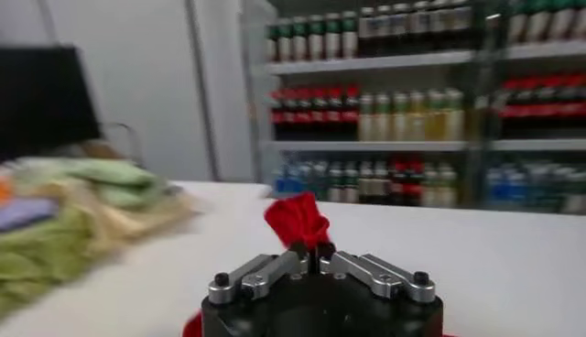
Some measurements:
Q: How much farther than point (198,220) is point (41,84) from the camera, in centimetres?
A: About 30.5 centimeters.
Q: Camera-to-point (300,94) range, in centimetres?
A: 144.1 centimeters or so.
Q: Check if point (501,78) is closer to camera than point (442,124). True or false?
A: True
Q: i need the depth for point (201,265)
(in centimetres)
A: Estimated at 49.1 centimeters.
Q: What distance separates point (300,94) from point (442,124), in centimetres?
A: About 64.6 centimeters, straight-line.
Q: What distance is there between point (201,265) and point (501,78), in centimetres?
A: Best guess: 123.5 centimeters.
